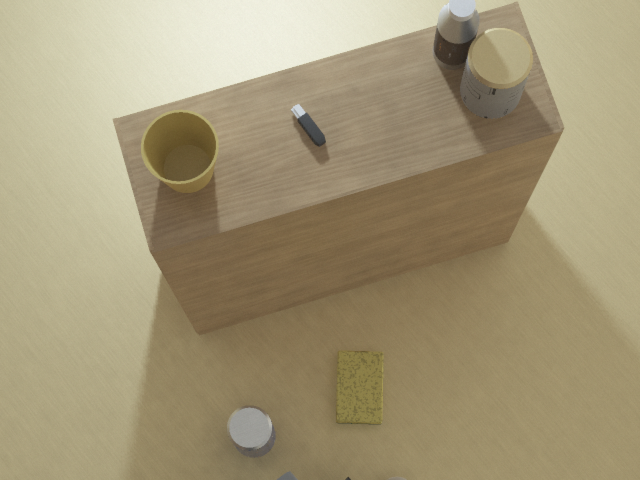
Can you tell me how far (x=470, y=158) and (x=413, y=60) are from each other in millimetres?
142

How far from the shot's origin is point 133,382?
2.08 meters

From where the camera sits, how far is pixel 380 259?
6.471ft

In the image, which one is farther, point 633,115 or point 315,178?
point 633,115

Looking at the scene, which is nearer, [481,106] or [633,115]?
[481,106]

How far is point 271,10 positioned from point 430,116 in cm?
70.0

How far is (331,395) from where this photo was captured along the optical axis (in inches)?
81.64

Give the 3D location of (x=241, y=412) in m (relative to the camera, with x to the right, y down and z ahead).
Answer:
(-0.115, 0.252, 1.947)

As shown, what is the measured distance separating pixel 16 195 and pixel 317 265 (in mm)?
570

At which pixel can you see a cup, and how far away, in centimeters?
(181,150), 160.1 centimeters

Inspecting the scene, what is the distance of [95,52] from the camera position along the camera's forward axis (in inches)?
87.45

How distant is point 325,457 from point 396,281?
299 millimetres

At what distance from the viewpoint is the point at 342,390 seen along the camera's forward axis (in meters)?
2.05

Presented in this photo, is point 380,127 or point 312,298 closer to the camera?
point 380,127

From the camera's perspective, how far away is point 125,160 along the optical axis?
160.3cm

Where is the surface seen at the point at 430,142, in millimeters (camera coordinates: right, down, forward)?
(133, -117, 1604)

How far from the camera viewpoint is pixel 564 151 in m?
2.17

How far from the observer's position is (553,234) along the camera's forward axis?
2133 millimetres
